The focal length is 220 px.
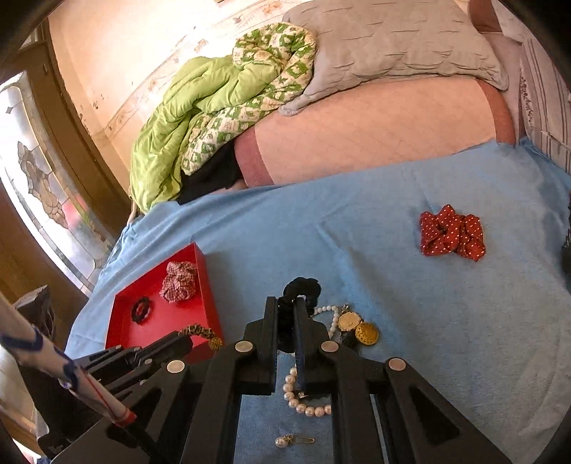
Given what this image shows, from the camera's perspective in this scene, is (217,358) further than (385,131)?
No

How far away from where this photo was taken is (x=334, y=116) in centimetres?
42.6

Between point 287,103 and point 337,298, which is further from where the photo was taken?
point 287,103

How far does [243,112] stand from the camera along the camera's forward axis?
0.475 meters

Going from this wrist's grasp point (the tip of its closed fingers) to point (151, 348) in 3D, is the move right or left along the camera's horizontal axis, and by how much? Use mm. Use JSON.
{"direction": "left", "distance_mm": 113}

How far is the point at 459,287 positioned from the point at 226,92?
2.082 feet

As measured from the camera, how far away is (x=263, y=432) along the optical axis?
153mm

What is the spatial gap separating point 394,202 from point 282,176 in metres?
0.304

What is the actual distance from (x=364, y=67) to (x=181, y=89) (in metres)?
0.514

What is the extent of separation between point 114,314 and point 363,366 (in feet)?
1.547

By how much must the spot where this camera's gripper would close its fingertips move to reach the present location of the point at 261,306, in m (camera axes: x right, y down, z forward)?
(-0.027, 0.041, 0.149)

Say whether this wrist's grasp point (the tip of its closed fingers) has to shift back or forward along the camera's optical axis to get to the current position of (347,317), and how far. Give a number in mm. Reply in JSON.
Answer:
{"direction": "forward", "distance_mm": 90}

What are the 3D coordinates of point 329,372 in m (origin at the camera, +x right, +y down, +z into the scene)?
(0.017, 0.044, 0.066)

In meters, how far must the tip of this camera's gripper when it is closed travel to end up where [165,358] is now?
0.114

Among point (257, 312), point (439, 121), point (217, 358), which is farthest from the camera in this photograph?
point (439, 121)

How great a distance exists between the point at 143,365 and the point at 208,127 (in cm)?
61.0

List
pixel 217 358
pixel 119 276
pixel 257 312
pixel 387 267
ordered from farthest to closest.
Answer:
pixel 119 276 > pixel 257 312 > pixel 387 267 > pixel 217 358

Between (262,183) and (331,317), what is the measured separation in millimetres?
432

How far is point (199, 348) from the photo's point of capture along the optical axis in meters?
0.223

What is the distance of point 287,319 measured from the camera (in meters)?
0.115

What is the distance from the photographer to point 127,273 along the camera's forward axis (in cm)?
48.2

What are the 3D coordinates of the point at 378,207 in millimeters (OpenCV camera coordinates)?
(155, -62, 326)

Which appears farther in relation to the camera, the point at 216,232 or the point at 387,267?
the point at 216,232

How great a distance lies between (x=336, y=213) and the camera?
1.171 feet

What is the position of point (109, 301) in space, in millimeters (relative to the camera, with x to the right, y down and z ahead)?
(-446, 142, 425)

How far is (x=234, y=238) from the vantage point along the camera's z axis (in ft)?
1.402

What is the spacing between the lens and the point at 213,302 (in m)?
0.310
